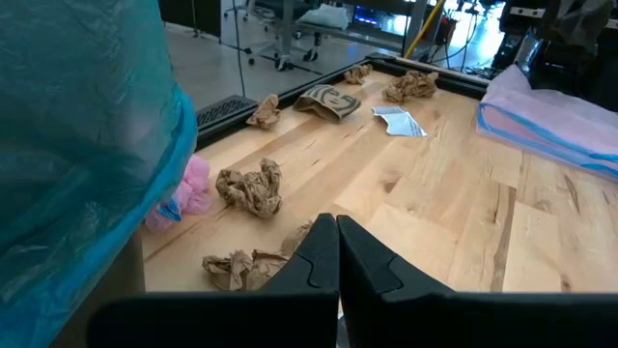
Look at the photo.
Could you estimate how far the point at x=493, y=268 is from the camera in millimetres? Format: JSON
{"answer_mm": 289}

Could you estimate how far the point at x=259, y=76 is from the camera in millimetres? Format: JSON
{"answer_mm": 2608}

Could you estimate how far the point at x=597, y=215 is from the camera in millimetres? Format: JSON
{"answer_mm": 366}

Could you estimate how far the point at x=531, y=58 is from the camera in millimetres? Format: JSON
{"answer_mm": 576}

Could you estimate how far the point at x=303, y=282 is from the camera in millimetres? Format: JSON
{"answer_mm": 61}

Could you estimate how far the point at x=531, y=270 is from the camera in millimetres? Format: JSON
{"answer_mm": 291}

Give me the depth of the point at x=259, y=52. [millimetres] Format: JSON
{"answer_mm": 3091}

